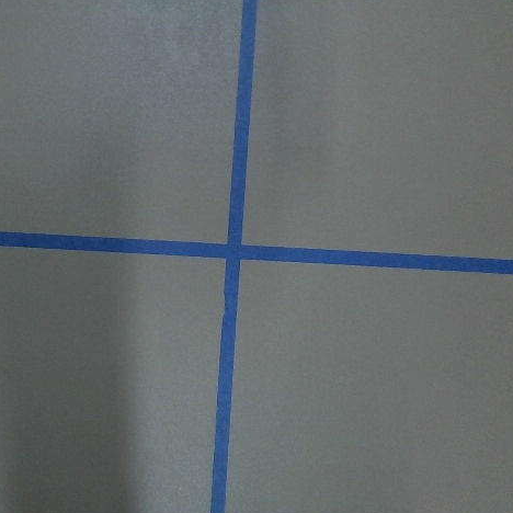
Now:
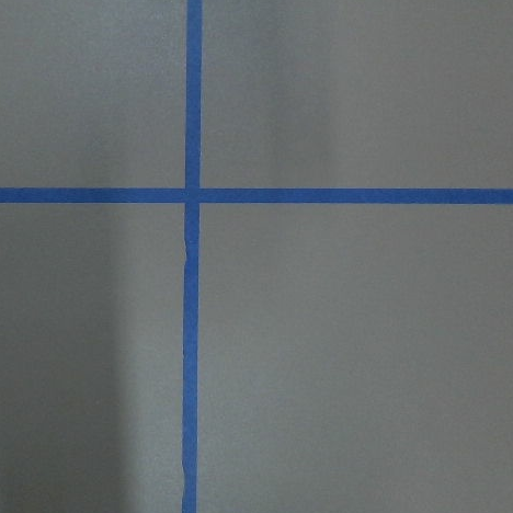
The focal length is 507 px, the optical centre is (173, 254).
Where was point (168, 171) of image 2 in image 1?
[212, 227]
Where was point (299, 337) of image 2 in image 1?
[330, 393]
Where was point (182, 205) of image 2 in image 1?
[223, 260]
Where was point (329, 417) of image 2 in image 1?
[355, 471]
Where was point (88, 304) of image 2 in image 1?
[127, 351]
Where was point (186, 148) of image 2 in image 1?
[231, 206]
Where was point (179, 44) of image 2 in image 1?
[228, 106]
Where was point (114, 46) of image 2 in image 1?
[166, 105]
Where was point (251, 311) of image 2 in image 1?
[285, 366]
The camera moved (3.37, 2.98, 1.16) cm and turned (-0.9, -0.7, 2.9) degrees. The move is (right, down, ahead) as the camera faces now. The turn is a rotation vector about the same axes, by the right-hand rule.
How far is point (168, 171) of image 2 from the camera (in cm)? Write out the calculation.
In image 1: (212, 227)
Lens distortion: small
With the camera's turn undone = (212, 227) rotated by (0.9, 0.7, -2.9) degrees = (217, 217)
Disparity in x = 217 − 168 = 49 px
Pixels from centre = 217 − 173 = 44 px
Depth = (focal length × move right − pixels from centre × move ahead) ÷ disparity = (507 × 3.37 − 44 × 1.16) ÷ 49 = (1708.59 − 51.04) ÷ 49 = 1657.55 ÷ 49 = 33.8 cm
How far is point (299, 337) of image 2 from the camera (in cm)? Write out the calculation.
In image 1: (330, 393)
Lens distortion: small
With the camera's turn undone = (330, 393) rotated by (0.9, 0.7, -2.9) degrees = (343, 377)
Disparity in x = 343 − 299 = 44 px
Pixels from centre = 343 − 173 = 170 px
Depth = (focal length × move right − pixels from centre × move ahead) ÷ disparity = (507 × 3.37 − 170 × 1.16) ÷ 44 = (1708.59 − 197.2) ÷ 44 = 1511.39 ÷ 44 = 34.3 cm
